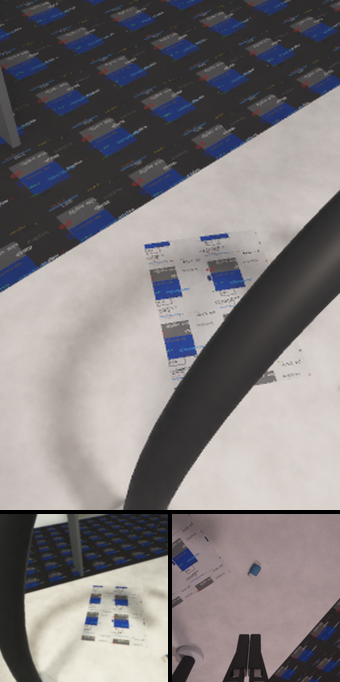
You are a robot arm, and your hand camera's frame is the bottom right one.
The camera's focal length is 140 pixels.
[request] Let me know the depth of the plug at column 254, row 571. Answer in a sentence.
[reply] The picture puts the plug at column 254, row 571 at a depth of 35.8 centimeters.
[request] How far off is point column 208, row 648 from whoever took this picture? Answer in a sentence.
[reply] In this image, the depth of point column 208, row 648 is roughly 49.1 centimeters.
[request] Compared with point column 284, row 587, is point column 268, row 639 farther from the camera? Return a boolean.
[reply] True
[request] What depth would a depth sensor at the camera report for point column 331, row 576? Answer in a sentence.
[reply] The distance from the camera to point column 331, row 576 is 37.1 centimeters.
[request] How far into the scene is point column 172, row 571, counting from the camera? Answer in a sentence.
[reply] In this image, the depth of point column 172, row 571 is roughly 37.6 centimeters.
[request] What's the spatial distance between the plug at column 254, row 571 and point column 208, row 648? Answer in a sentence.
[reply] Between the plug at column 254, row 571 and point column 208, row 648, the distance is 31.4 centimeters.
